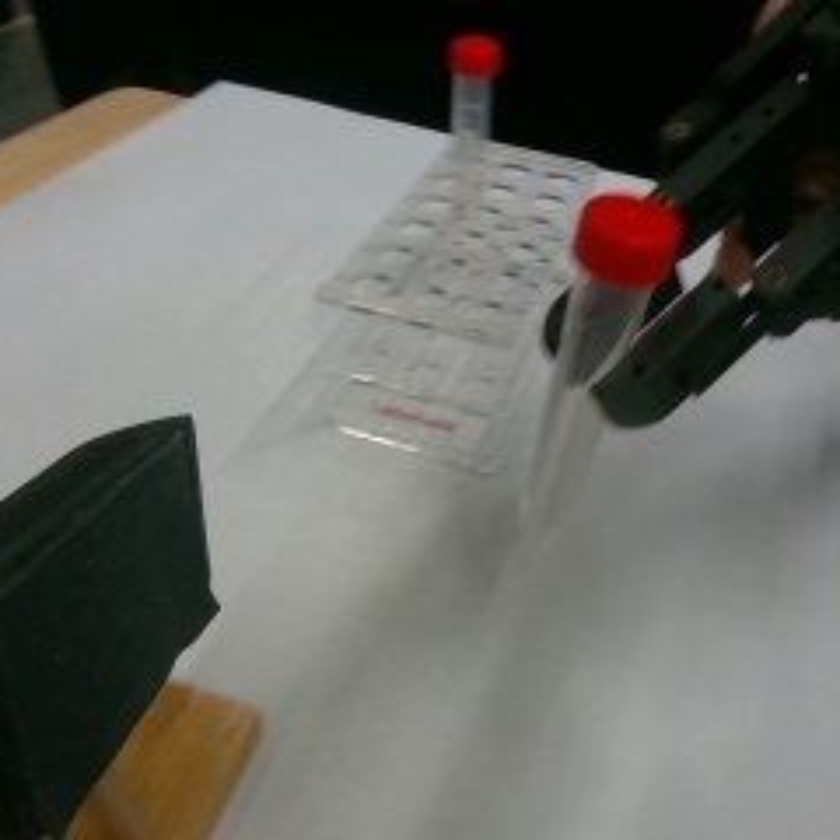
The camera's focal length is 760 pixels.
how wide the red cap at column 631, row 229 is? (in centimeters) 2.0 centimeters
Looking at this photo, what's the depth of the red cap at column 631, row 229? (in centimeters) 15.2 centimeters
